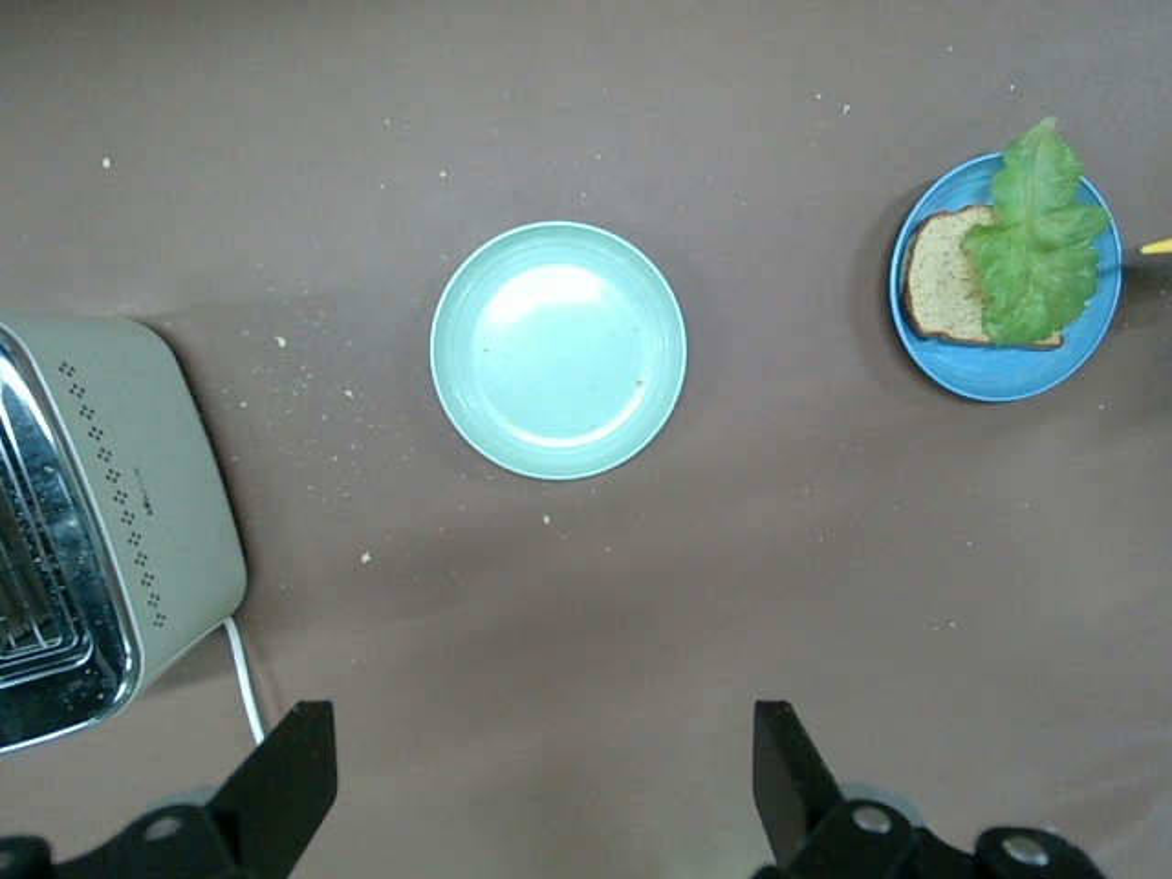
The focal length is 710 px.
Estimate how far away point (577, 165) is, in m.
0.56
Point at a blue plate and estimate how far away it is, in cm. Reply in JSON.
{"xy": [975, 370], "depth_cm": 59.8}
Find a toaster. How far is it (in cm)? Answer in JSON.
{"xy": [119, 544], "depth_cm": 40.8}
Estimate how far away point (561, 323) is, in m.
0.56
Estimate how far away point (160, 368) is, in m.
0.51
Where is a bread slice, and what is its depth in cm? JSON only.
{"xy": [942, 284], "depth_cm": 57.4}
